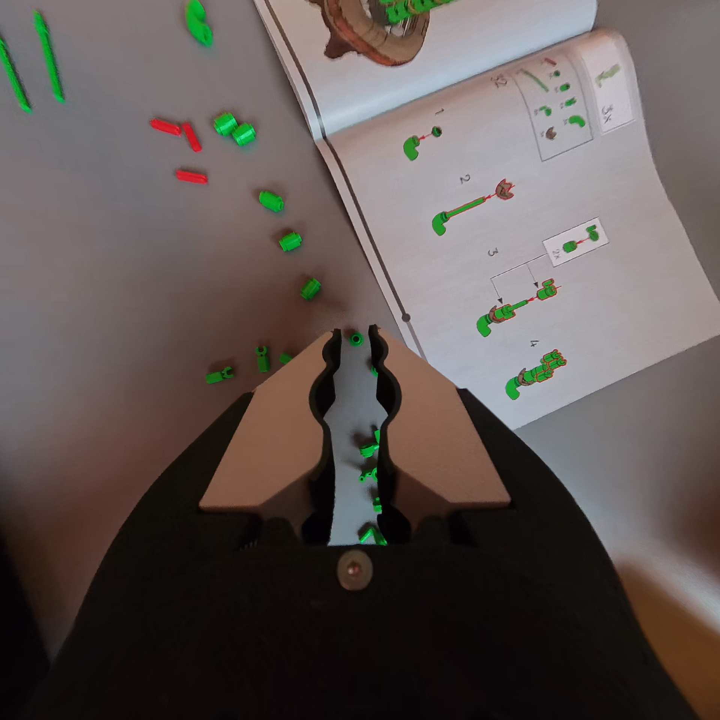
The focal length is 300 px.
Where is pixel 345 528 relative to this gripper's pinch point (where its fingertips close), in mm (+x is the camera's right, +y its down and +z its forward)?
(-7, 106, 13)

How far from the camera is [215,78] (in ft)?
0.56

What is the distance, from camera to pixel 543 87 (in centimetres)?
16.7

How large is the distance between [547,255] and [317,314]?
0.14 meters

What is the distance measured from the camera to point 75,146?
16.7 centimetres

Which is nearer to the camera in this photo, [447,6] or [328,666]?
[328,666]

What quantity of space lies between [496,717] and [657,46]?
31.2 cm

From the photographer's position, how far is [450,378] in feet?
0.56

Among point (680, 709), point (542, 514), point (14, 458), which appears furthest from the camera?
point (14, 458)

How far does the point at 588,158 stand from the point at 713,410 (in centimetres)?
16.1

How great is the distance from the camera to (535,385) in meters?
0.17

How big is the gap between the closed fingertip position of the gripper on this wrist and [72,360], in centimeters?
15.6

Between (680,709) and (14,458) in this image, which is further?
(14,458)

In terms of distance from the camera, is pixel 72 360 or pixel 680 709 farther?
pixel 72 360

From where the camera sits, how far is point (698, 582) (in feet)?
0.56

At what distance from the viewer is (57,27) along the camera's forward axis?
6.63 inches

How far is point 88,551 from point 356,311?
0.633 ft

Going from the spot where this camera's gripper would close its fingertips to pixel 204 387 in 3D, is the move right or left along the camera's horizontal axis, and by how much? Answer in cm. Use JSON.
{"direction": "left", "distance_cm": 8.4}

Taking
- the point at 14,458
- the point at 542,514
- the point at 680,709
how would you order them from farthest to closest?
the point at 14,458
the point at 542,514
the point at 680,709

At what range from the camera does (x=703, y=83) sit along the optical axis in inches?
7.03

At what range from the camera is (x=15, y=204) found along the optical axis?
16.5 centimetres

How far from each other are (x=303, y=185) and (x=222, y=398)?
12.8 cm

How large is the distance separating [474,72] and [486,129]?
0.04 meters

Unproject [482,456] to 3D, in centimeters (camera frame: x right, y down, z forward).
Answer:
(3.0, 2.4, 7.4)

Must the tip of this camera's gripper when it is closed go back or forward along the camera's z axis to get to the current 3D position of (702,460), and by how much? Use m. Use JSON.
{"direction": "forward", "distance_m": 0.019}

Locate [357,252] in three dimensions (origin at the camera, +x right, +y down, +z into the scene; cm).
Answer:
(-0.1, -6.1, 17.1)

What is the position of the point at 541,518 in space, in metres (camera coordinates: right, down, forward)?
(0.037, 0.032, 0.061)
